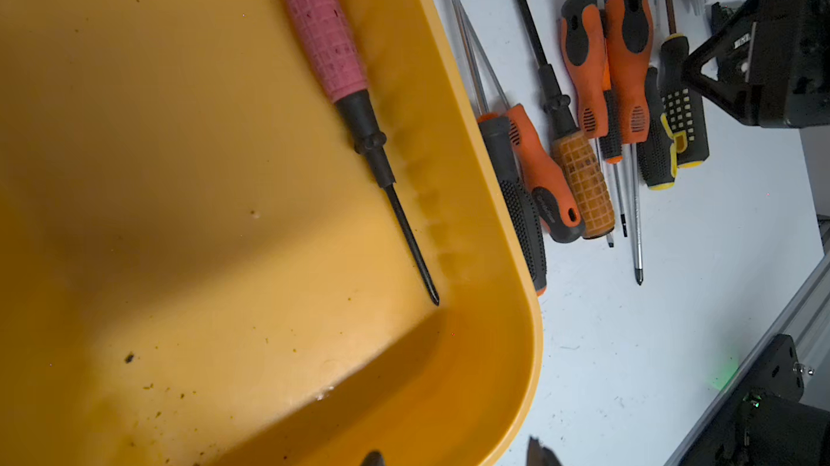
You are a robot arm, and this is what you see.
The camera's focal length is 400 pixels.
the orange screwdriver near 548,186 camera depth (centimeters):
22.9
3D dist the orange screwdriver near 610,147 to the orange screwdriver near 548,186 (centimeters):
7.3
